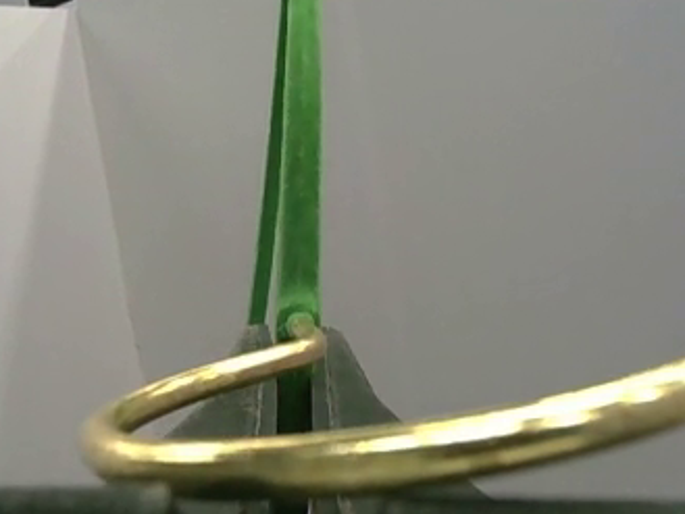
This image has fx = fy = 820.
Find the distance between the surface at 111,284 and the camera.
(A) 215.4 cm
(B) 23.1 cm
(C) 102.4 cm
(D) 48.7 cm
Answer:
(C) 102.4 cm
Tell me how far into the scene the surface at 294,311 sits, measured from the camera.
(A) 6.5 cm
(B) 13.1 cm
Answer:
(B) 13.1 cm
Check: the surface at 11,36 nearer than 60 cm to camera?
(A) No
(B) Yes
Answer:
(A) No
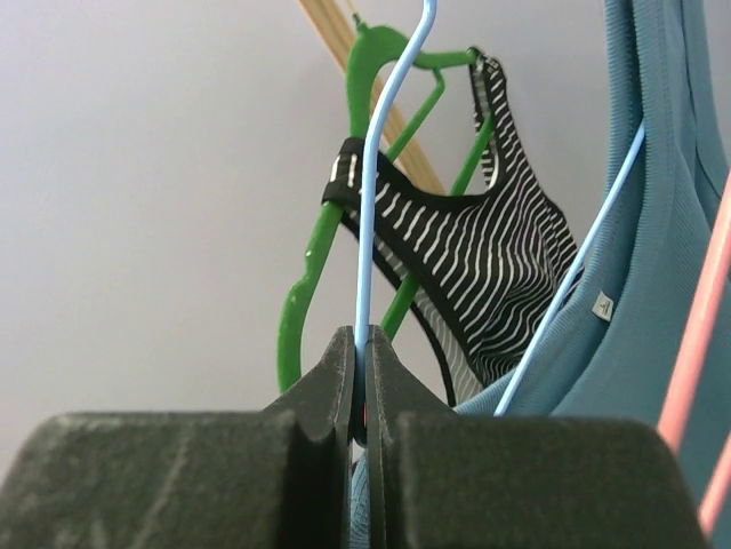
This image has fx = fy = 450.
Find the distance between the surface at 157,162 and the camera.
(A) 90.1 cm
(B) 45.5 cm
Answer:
(B) 45.5 cm
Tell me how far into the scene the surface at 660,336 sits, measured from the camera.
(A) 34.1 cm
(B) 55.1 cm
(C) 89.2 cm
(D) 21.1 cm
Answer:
(D) 21.1 cm
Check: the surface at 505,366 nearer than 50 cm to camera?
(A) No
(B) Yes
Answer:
(B) Yes
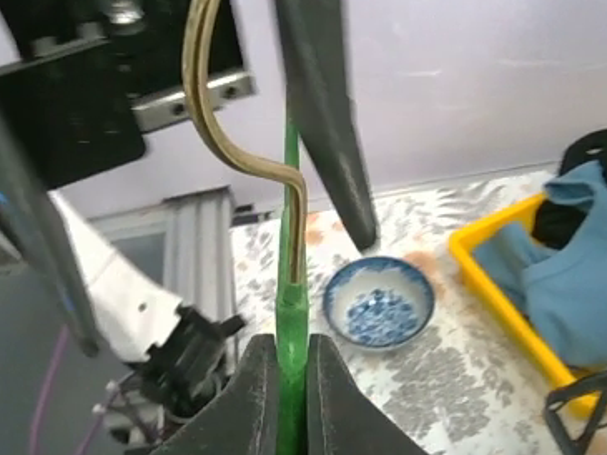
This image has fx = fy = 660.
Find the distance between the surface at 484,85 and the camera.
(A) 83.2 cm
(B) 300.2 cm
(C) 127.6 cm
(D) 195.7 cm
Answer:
(A) 83.2 cm
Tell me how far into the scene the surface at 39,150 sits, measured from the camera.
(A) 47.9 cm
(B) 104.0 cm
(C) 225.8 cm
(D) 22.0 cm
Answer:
(D) 22.0 cm
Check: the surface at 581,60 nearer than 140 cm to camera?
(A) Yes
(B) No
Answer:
(A) Yes
